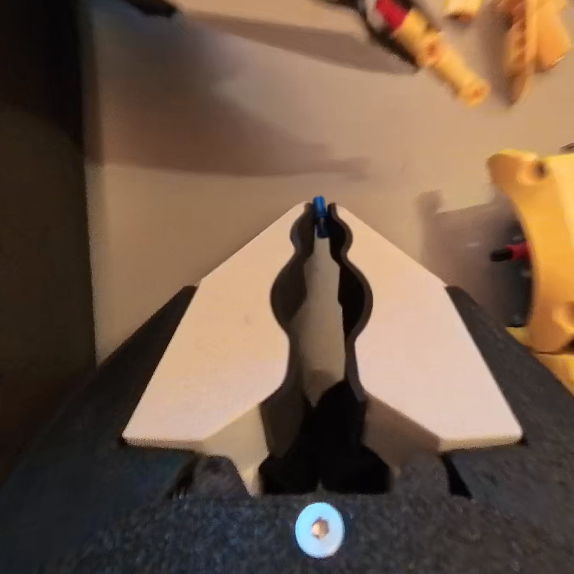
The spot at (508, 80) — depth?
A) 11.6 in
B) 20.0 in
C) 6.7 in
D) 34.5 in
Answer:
C
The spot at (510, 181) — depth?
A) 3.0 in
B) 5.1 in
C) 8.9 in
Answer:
B
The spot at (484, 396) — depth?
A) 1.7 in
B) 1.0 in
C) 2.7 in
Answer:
C
